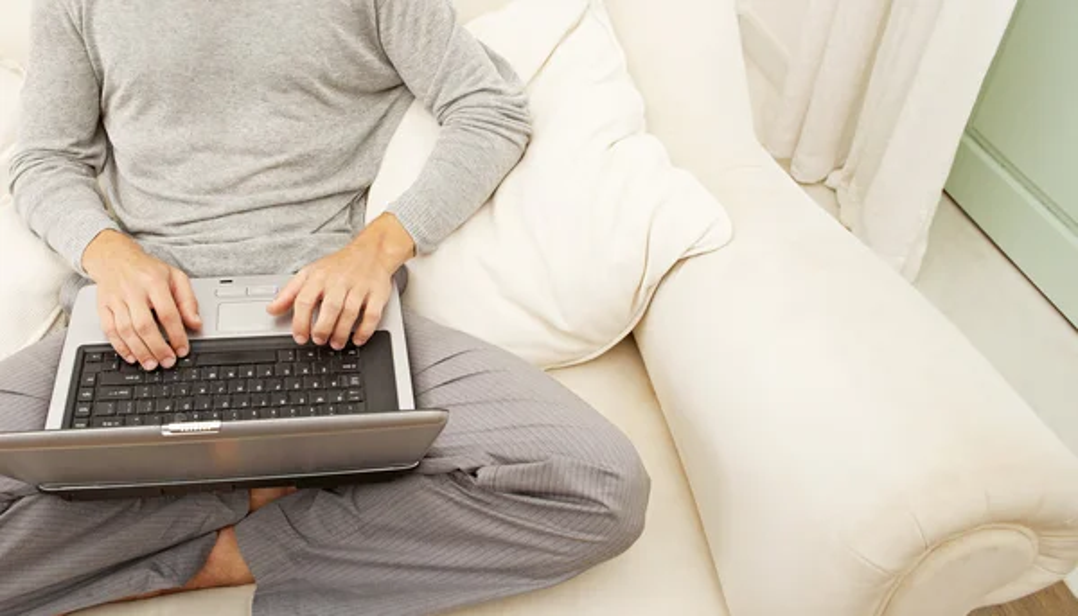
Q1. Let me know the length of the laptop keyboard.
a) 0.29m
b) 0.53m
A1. a) 0.29m

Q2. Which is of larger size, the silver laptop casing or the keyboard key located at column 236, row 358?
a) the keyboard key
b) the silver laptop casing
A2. b) the silver laptop casing

